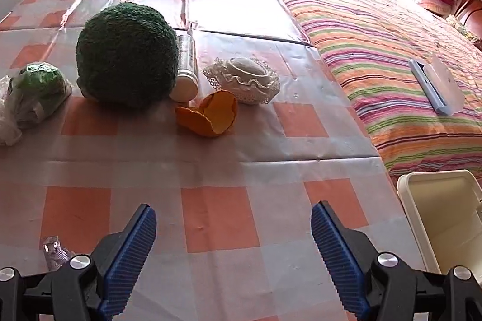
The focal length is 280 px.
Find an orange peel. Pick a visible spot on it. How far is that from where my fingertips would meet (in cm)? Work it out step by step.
Where the fingertips would meet: pixel (233, 206), depth ≈ 13.1 cm
Orange peel: pixel (208, 113), depth ≈ 25.2 cm
Forward = object depth - fingertip depth = 25.2 - 13.1 = 12.1 cm
Right of the fingertips ≈ -2.3 cm
Down from the fingertips ≈ -5.4 cm
Straight-line distance = sqrt(forward^2 + right^2 + down^2) = sqrt(12.1^2 + (-2.3)^2 + (-5.4)^2) = 13.4 cm
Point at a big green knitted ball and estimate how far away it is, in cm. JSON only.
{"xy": [126, 56], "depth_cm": 19.9}
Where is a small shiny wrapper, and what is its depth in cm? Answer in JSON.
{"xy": [54, 250], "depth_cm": 14.0}
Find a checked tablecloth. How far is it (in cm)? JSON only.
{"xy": [216, 234], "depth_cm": 20.0}
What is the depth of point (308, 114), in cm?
32.3
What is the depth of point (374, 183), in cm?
27.2
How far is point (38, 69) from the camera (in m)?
0.194
